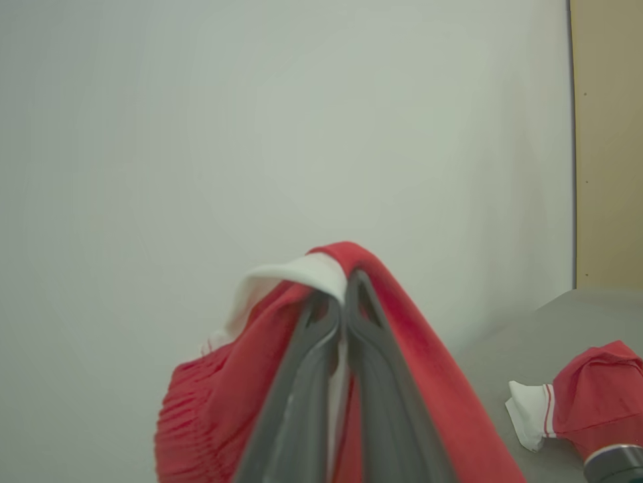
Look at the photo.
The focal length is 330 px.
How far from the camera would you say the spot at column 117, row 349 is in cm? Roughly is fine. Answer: The spot at column 117, row 349 lies at roughly 55 centimeters from the camera.
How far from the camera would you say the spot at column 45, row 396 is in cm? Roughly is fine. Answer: The spot at column 45, row 396 lies at roughly 50 centimeters from the camera.
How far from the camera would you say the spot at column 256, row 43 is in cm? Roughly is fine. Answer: The spot at column 256, row 43 lies at roughly 66 centimeters from the camera.
